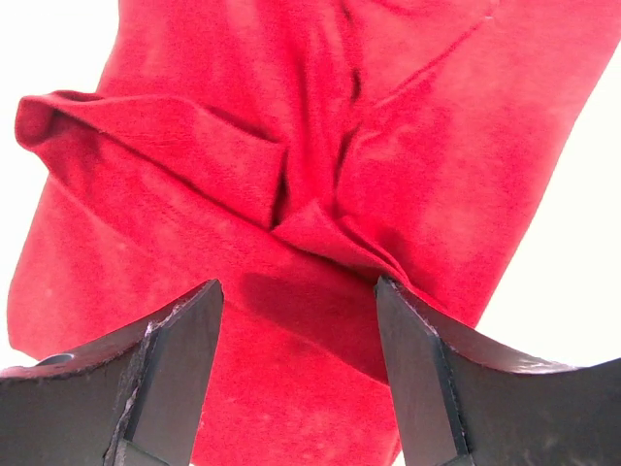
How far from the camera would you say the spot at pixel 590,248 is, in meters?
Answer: The camera is 0.168 m from the spot at pixel 590,248.
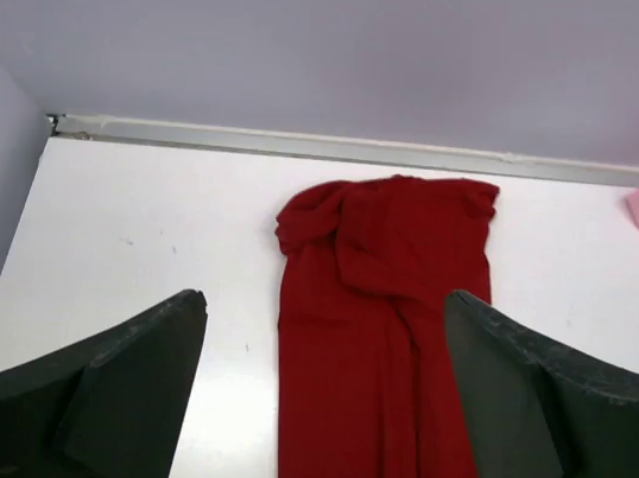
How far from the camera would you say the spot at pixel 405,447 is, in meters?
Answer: The camera is 0.455 m from the spot at pixel 405,447.
